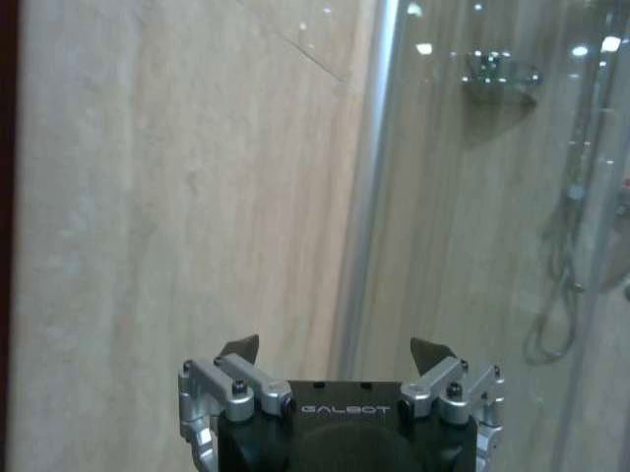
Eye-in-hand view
Tell me the distance from the viewpoint to the point at <379, 118>.
A. 270.6 in
B. 26.1 in
C. 56.9 in
D. 124.1 in
=> B
Tell me how far into the scene the point at <37, 142> sits, measured from the camera.
A. 16.6 in
B. 10.8 in
C. 4.6 in
D. 7.0 in
=> B
quick check: the point at <259, 271> or the point at <116, 279> closer to cam?
A. the point at <259, 271>
B. the point at <116, 279>
=> B
